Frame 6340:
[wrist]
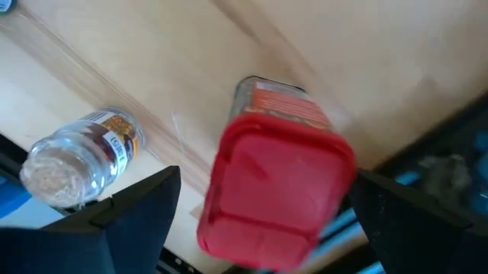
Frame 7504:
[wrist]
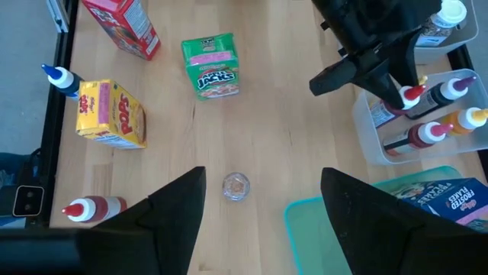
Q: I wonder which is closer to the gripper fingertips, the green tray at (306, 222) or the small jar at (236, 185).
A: the small jar
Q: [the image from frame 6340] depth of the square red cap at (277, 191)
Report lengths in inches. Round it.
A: 3 inches
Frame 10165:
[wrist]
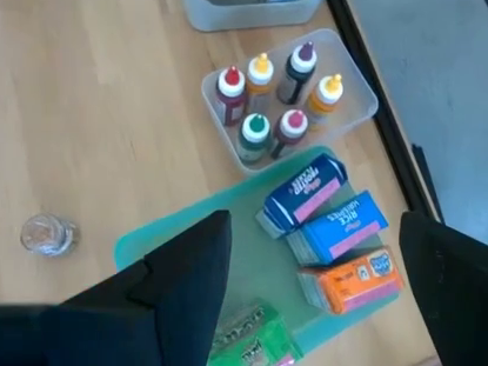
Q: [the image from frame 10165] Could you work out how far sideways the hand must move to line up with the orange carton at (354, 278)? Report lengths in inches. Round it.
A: 2 inches right
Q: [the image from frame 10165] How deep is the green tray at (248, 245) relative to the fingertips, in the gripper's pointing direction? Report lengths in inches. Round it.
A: 12 inches
